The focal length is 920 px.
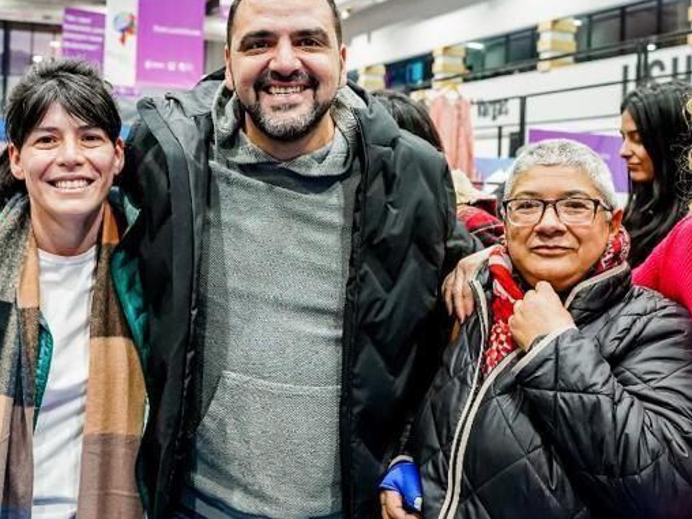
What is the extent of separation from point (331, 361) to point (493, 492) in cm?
47

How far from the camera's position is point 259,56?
190 cm

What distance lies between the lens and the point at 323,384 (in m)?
1.87

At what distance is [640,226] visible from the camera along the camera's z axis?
2.64 metres

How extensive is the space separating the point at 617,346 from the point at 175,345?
84 centimetres

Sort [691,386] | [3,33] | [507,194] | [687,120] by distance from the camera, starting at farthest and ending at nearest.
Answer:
1. [3,33]
2. [687,120]
3. [507,194]
4. [691,386]

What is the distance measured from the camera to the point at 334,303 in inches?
74.4

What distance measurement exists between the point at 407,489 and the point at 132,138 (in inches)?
36.2

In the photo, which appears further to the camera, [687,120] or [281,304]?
[687,120]

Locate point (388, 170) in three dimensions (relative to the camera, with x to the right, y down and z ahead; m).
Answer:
(0.09, -0.18, 1.92)

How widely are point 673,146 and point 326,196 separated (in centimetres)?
122

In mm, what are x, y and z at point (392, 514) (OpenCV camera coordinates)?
(90, 484, 1717)

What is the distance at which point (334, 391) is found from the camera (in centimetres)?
187

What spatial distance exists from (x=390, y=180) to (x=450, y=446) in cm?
59

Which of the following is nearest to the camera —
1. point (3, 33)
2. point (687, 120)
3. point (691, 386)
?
point (691, 386)

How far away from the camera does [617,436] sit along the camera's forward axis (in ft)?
4.63

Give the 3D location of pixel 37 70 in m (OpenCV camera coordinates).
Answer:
(-0.60, -0.37, 1.88)

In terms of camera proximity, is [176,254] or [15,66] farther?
[15,66]

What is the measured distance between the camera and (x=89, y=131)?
183cm

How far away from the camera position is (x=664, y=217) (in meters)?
2.58

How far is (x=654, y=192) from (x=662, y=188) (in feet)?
0.10

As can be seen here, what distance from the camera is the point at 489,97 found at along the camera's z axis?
15533 millimetres

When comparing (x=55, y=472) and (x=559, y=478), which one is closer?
(x=559, y=478)
